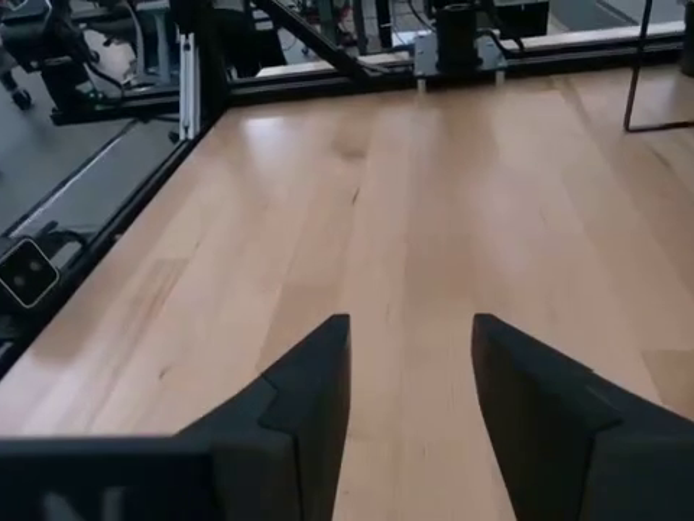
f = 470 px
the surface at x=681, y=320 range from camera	11.0 in
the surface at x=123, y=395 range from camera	12.2 in
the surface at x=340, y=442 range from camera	3.4 in
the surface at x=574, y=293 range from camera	12.4 in
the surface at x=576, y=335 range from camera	11.3 in
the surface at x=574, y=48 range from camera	24.8 in
